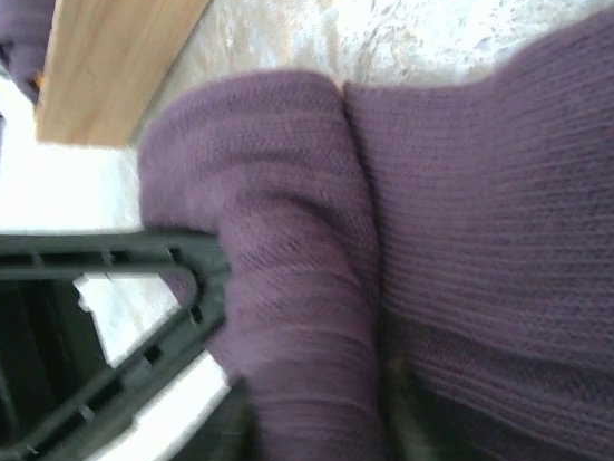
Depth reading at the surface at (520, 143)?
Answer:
The surface at (520, 143) sits about 0.071 meters away.
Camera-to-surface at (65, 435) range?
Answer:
0.091 meters.
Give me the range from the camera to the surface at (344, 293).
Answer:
About 0.081 meters.
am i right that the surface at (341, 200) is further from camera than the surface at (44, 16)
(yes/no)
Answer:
No.
